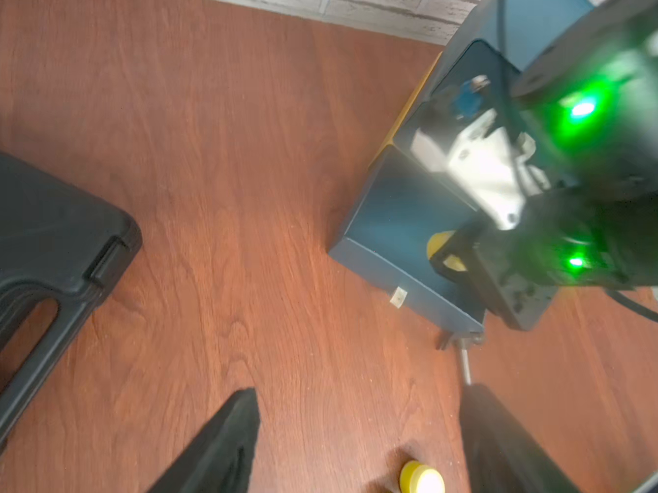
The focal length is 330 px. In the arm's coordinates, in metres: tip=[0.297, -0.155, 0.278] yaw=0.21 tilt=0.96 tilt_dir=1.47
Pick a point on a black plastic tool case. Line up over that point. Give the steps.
Black plastic tool case: pixel (7, 240)
Where the gripper would land: (254, 378)
Error right in the picture ≈ -0.186 m
Error up in the picture ≈ 0.085 m
Picture right, in the arm's axes = (cos(yaw), sin(yaw)) = (cos(0.21), sin(0.21)) = (0.978, 0.208)
Picture up, in the arm's axes = (-sin(yaw), cos(yaw)) = (-0.208, 0.978)
Move = error right · picture right + error up · picture up = -0.186 · (0.978, 0.208) + 0.085 · (-0.208, 0.978) = (-0.200, 0.044) m
Goal = tip + move = (0.297, -0.155) + (-0.200, 0.044) = (0.097, -0.111) m
Distance to move = √((-0.200)² + 0.044²) = 0.205 m
Lined up before the move (within 0.02 m)? 0.205 ≥ 0.02, so no
